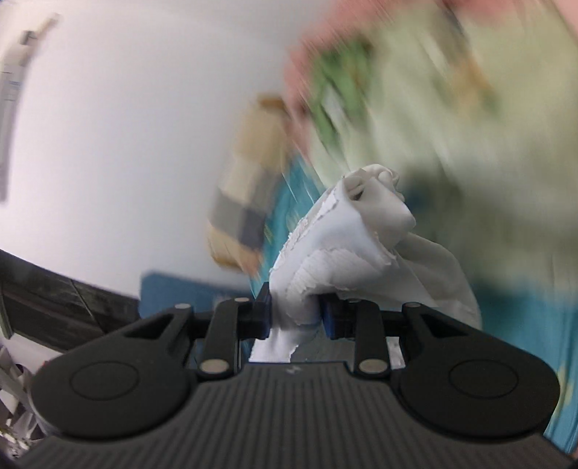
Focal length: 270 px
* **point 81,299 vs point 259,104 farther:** point 81,299
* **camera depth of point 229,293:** 149 cm
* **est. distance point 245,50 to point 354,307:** 130 cm
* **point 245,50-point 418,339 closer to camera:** point 418,339
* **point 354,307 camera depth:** 10 cm
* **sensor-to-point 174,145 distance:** 113 cm
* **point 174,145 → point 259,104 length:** 43 cm
